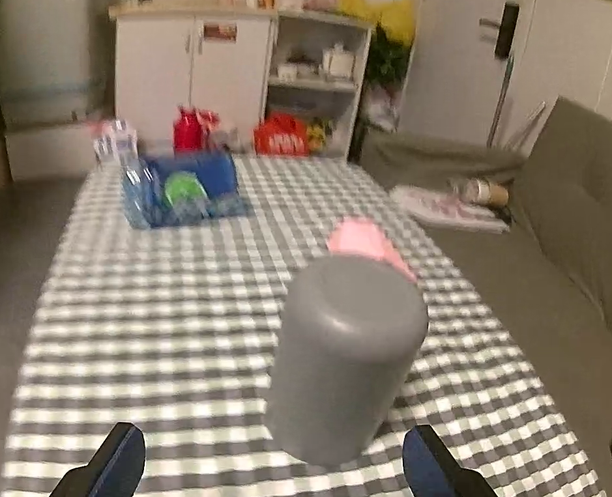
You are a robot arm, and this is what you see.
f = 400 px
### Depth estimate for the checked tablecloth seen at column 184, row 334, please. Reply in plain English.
It's roughly 10.6 inches from the lens.

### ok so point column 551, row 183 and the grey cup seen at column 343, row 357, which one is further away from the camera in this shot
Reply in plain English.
Point column 551, row 183 is the more distant one.

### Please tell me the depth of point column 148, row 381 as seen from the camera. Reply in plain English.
Depth: 9.0 inches.

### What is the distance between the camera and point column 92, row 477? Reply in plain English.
That's 2.6 inches.

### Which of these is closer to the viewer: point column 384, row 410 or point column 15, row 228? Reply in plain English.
Point column 384, row 410 is the nearer one.

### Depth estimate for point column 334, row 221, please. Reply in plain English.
Roughly 17.9 inches from the viewpoint.

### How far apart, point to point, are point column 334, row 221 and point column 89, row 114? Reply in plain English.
About 65.3 inches.

